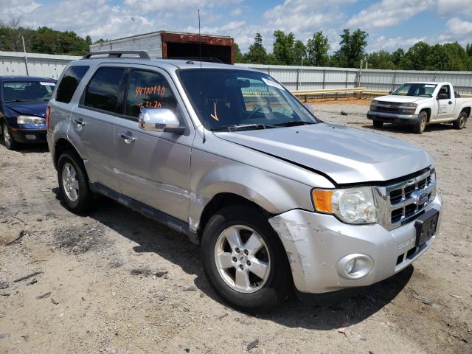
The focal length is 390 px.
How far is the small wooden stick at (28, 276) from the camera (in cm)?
365.8
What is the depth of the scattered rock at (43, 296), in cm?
333.2
